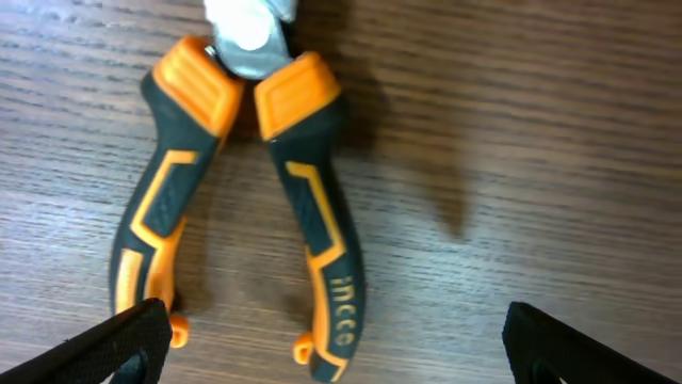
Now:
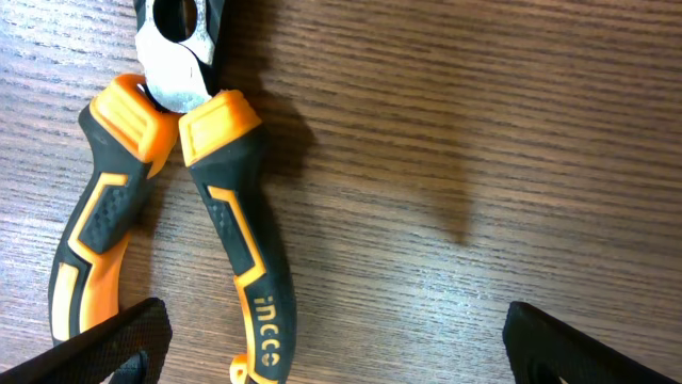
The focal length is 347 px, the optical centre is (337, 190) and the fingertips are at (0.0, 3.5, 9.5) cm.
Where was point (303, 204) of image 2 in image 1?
[372, 178]
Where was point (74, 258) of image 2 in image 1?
[137, 243]
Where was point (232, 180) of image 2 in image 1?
[315, 155]
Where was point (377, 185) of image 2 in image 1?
[453, 155]
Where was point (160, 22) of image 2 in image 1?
out of view
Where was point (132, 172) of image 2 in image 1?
[202, 148]
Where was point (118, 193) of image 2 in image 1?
[185, 172]
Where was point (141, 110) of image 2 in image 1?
[212, 77]
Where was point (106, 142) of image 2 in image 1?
[174, 115]
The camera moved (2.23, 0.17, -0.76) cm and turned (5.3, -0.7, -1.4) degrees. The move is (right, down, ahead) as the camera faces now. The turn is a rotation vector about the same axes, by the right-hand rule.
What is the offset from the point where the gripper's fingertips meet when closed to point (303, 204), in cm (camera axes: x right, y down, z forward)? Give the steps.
In image 1: (372, 178)
Lens distortion: small
Without the rotation = (372, 178) rotated by (-5.3, 0.7, 1.4) degrees = (376, 211)
Disparity in x = 376 - 303 = 73 px
Pixels from centre = 376 - 337 = 39 px
Depth = (focal length * move right - pixels from centre * move ahead) / disparity = (347 * 2.23 - 39 * (-0.76)) / 73 = (773.81 - (-29.64)) / 73 = 803.45 / 73 = 11.0 cm
Right of the camera = (x - centre x) * depth / focal length = (303 - 337) * 11.0 / 347 = -1.1 cm
Down from the camera = (y - centre y) * depth / focal length = (204 - 190) * 11.0 / 347 = 0.4 cm
From the fingertips = (right, down, depth) - fingertips = (-1.1, 0.4, 11.0) - (0.0, 3.5, 9.5) = (-1.1, -3.1, 1.5) cm
Between the fingers? no
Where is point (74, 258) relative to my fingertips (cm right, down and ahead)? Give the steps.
In image 1: (137, 243)
Lens distortion: small
Without the rotation = (137, 243) rotated by (-5.3, 0.7, 1.4) degrees = (137, 271)
Disparity in x = 137 - 74 = 63 px
Pixels from centre = 137 - 337 = -200 px
Depth = (focal length * move right - pixels from centre * move ahead) / disparity = (347 * 2.23 - (-200) * (-0.76)) / 63 = (773.81 - 152) / 63 = 621.81 / 63 = 9.9 cm
Right of the camera = (x - centre x) * depth / focal length = (74 - 337) * 9.9 / 347 = -7.5 cm
Down from the camera = (y - centre y) * depth / focal length = (258 - 190) * 9.9 / 347 = 1.9 cm
From the fingertips = (right, down, depth) - fingertips = (-7.5, 1.9, 9.9) - (0.0, 3.5, 9.5) = (-7.5, -1.6, 0.4) cm
Between the fingers? no
